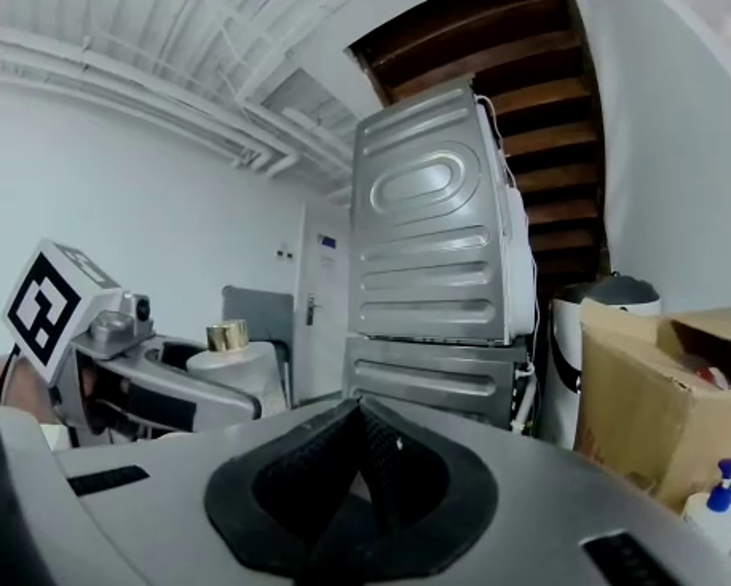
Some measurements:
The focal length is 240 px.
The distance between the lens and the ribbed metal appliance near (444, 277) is 60 centimetres.
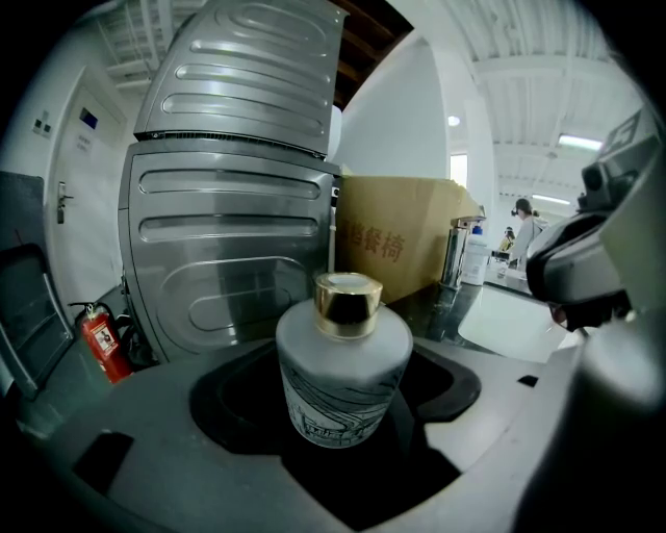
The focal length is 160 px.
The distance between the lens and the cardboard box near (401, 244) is 47 centimetres.
